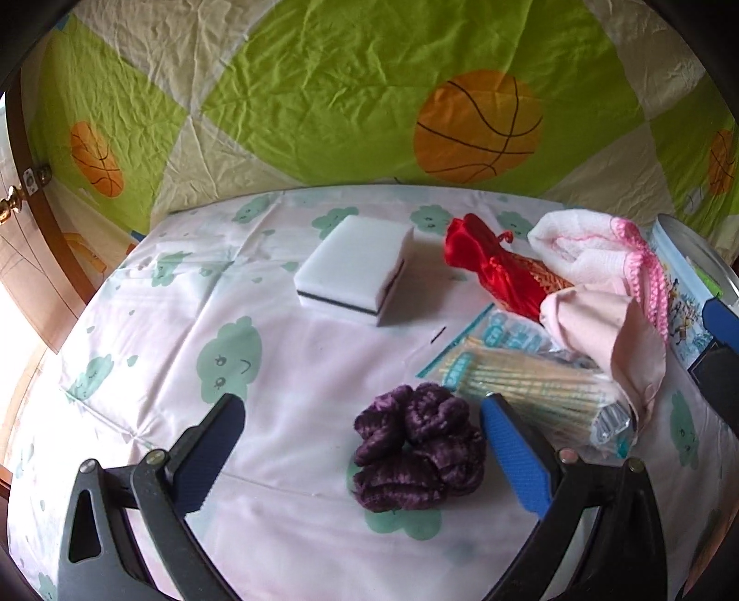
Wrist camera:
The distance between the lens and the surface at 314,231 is 0.263 m.
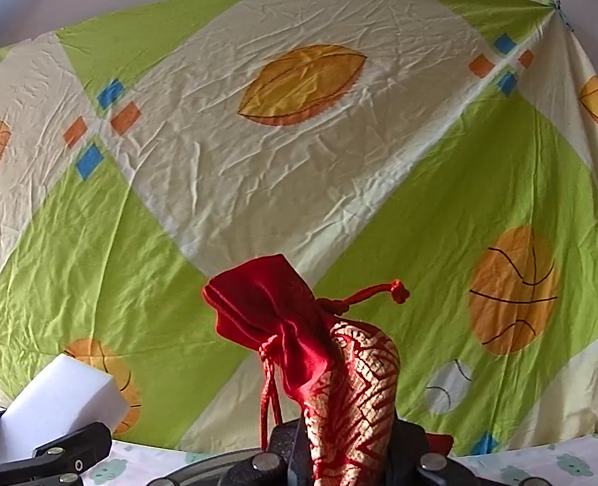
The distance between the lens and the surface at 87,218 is 0.386 m.
